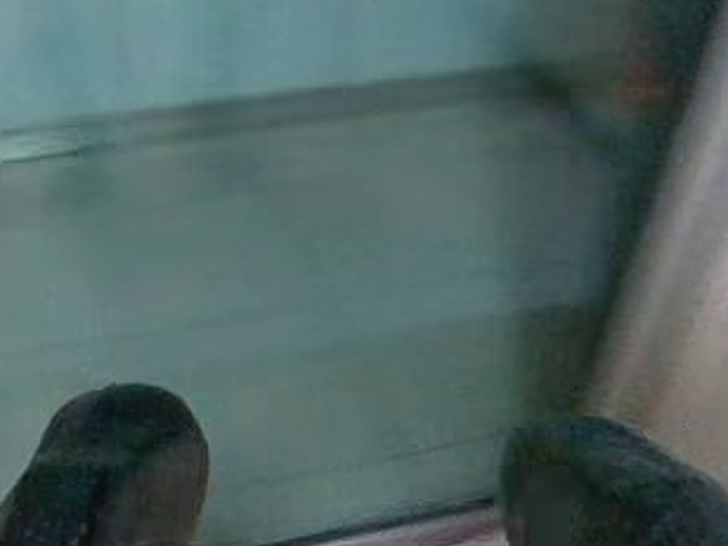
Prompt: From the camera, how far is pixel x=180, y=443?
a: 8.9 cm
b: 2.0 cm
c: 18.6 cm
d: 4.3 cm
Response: a

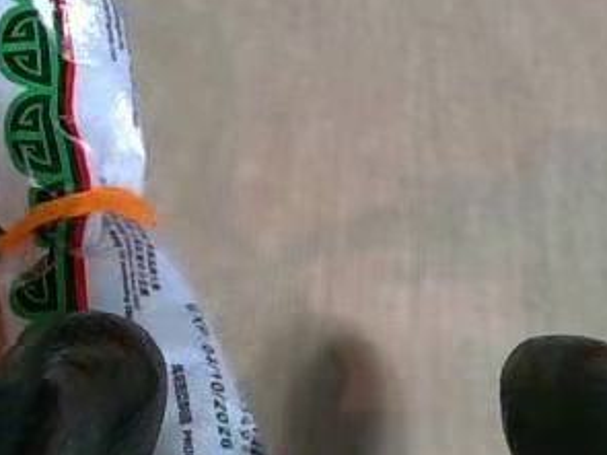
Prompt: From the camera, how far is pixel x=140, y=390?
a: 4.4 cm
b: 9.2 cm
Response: b

